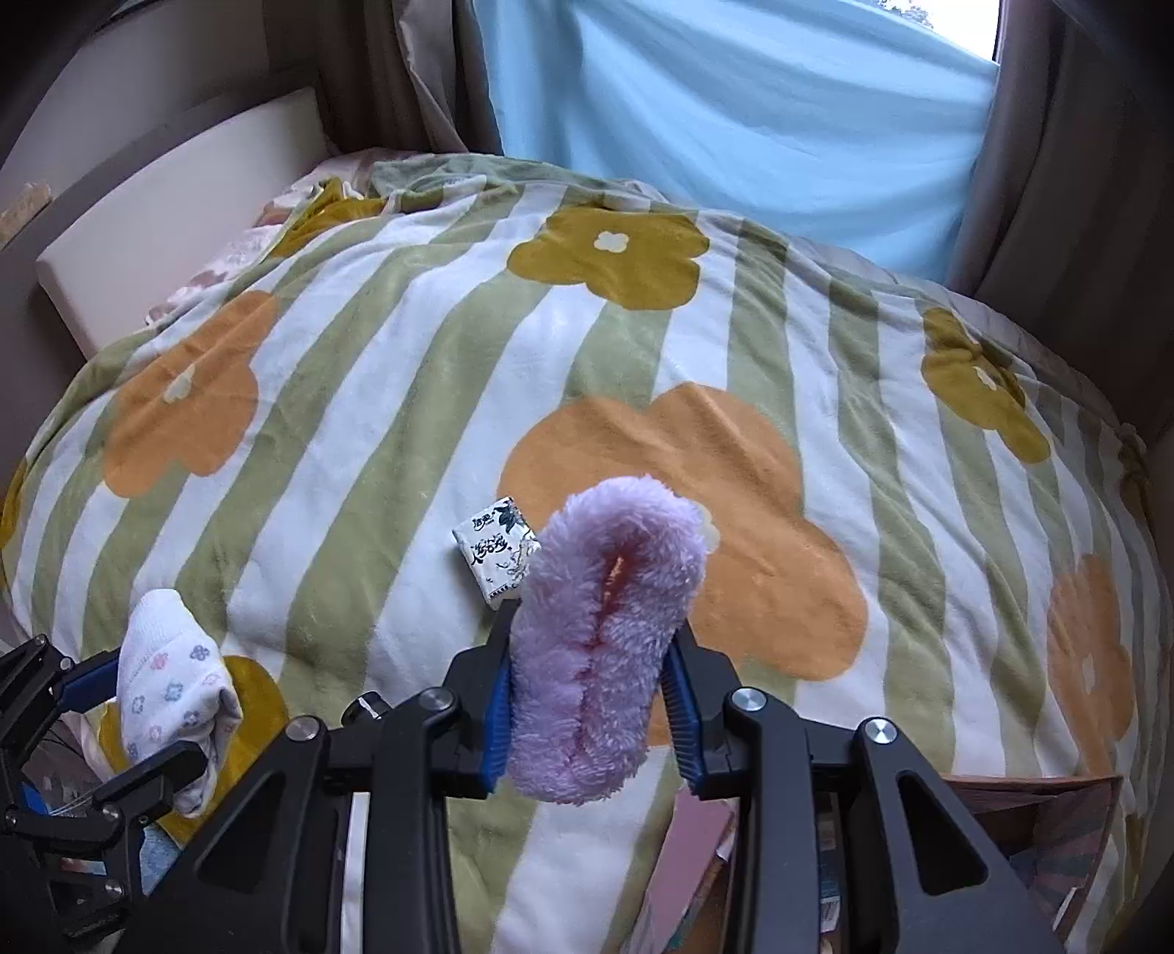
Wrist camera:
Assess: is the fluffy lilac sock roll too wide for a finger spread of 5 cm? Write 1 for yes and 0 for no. 0
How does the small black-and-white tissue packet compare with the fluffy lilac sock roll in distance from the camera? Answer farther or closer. farther
